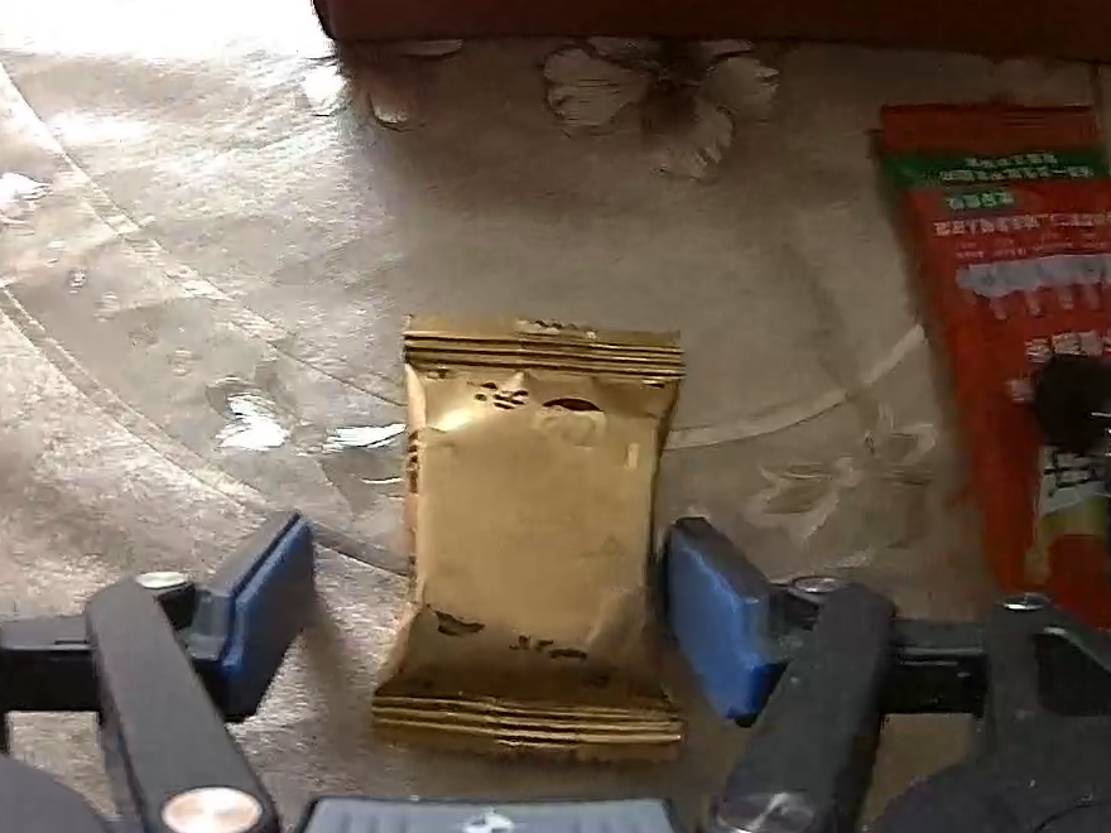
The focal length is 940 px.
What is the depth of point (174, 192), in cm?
18.8
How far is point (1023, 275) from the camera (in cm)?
16.9
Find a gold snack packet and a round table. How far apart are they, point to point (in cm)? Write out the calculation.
Gold snack packet: pixel (537, 540), depth ≈ 13.9 cm
Round table: pixel (38, 149), depth ≈ 19.3 cm
Gap across the image ≈ 13.0 cm
Depth gap = 19.3 - 13.9 = 5.4 cm
Total distance = √(gap across the image² + depth gap²) = √(13.0² + 5.4²) = 14.1 cm
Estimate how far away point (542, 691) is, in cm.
13.4
